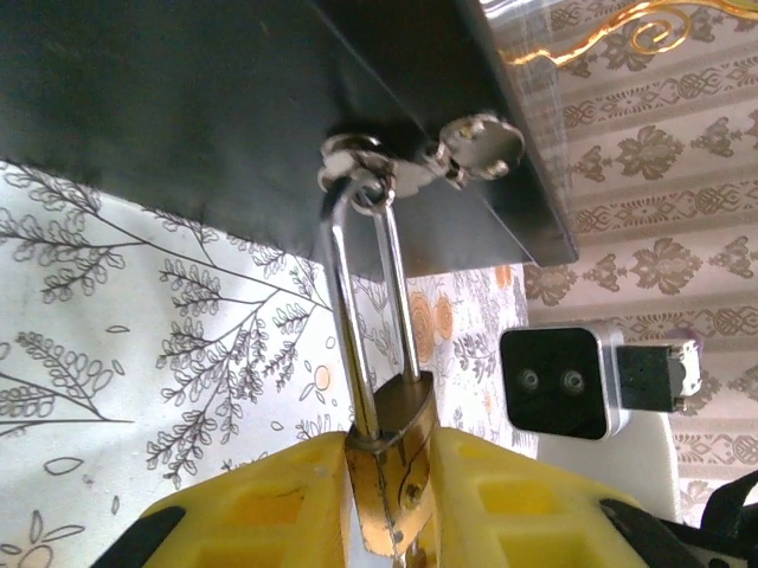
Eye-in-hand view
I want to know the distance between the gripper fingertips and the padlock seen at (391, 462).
approx. 1.0 centimeters

